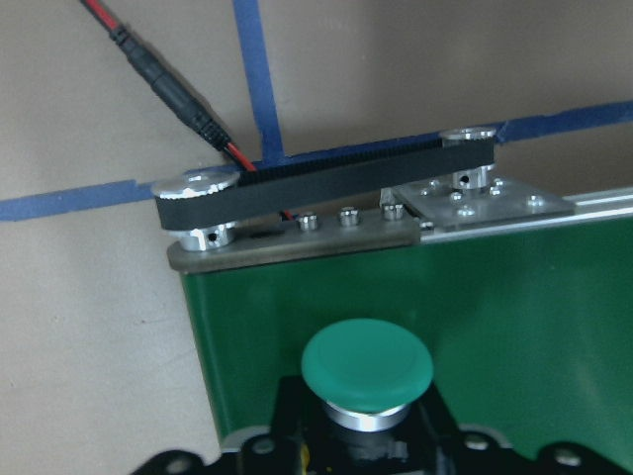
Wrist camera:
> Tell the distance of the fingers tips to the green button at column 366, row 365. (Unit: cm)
3.4
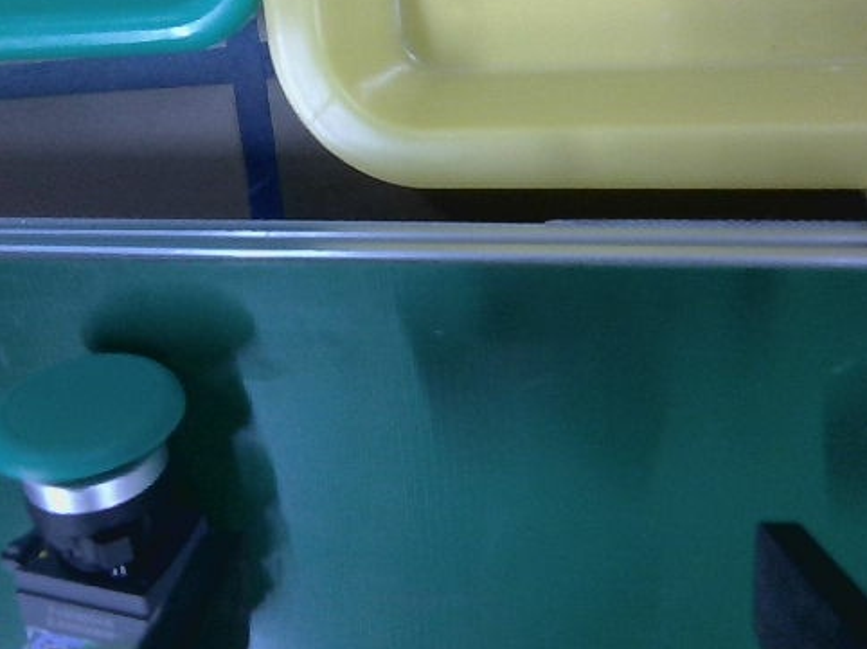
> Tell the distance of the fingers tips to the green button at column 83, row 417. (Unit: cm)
8.9
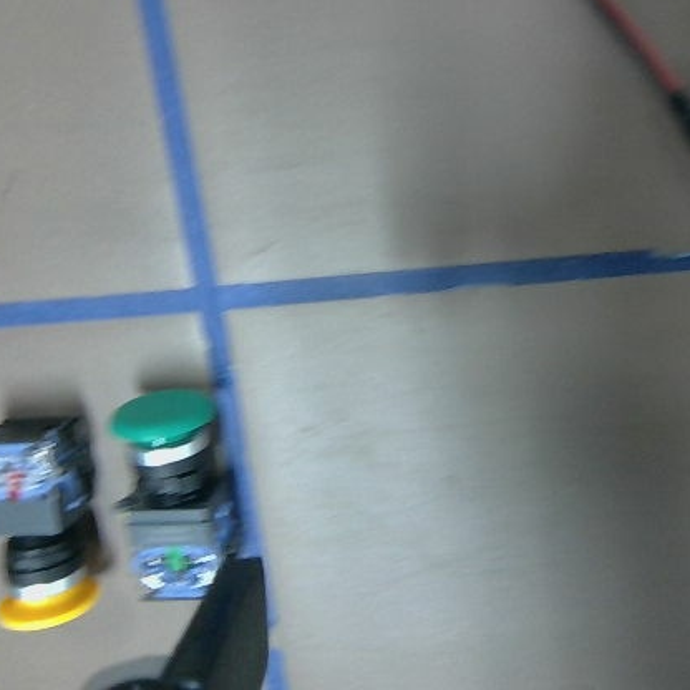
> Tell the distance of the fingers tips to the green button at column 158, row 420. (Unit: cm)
17.0
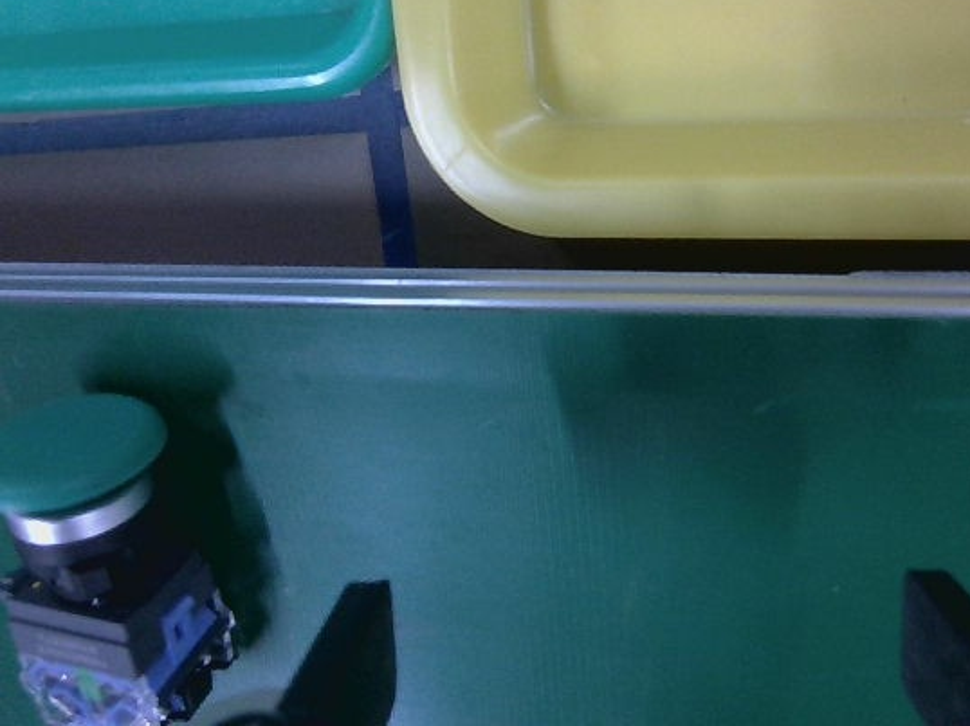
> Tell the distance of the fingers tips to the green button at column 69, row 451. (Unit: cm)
12.9
